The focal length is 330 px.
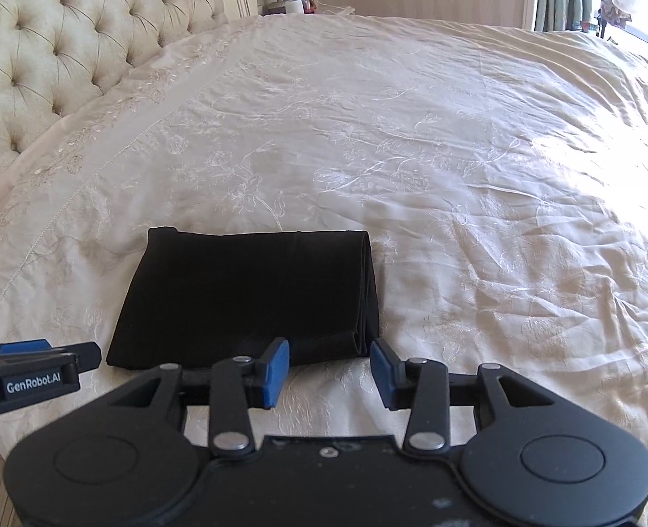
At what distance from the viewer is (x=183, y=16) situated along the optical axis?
948mm

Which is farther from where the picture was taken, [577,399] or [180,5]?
[180,5]

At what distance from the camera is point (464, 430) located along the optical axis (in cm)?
22.5

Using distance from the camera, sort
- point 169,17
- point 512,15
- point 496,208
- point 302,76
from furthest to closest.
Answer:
point 512,15, point 169,17, point 302,76, point 496,208

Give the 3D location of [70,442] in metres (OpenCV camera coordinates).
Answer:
(-0.051, 0.036, 0.046)

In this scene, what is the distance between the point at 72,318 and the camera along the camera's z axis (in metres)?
0.38

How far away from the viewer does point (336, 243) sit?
37.3 cm

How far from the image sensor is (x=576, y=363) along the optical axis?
267mm

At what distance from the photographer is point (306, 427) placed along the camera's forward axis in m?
0.28

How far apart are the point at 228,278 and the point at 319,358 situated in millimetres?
146

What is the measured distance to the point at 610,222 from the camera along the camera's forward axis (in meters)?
0.36

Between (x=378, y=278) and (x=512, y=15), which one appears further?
(x=512, y=15)

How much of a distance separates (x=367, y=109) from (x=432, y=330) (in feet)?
1.52

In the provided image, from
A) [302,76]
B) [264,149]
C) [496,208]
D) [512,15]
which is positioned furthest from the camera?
[512,15]

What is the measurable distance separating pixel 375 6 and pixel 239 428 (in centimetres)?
247.6

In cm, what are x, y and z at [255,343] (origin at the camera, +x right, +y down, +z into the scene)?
(-6.8, 7.9, 32.3)

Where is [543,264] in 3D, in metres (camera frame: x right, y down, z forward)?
(0.265, 0.000, 0.343)

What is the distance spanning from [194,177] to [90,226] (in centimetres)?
20.3

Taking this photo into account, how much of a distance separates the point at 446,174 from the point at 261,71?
1.962 ft

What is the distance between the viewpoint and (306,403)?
28.8 centimetres

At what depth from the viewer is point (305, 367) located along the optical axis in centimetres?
31.2

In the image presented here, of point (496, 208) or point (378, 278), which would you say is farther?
point (496, 208)

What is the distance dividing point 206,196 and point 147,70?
0.59 metres
